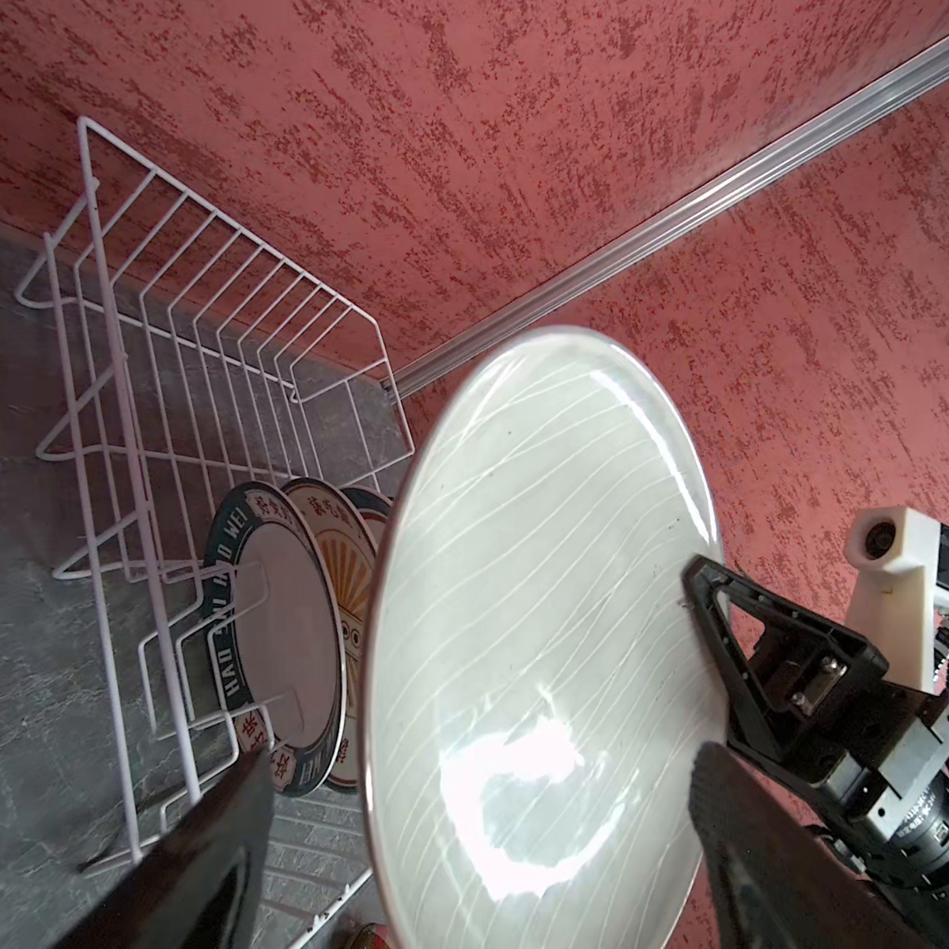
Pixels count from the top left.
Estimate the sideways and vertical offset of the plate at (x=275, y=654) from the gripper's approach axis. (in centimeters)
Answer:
left by 13.5 / down by 16.9
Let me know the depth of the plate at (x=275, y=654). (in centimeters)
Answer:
34.7
